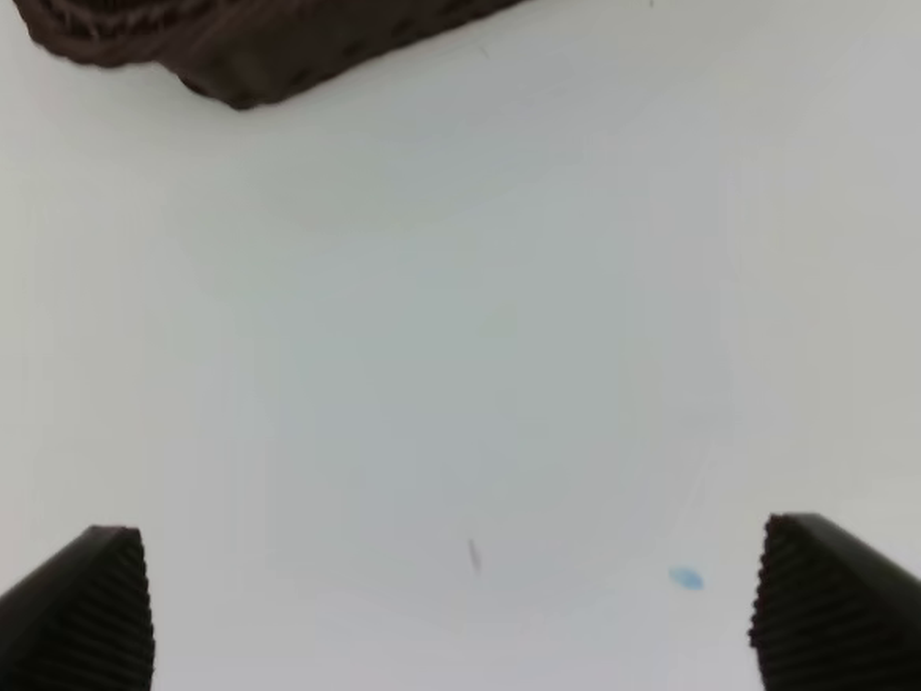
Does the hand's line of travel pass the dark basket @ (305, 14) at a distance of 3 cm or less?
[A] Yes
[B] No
[B] No
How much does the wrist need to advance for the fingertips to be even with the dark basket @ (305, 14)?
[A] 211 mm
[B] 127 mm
[A] 211 mm
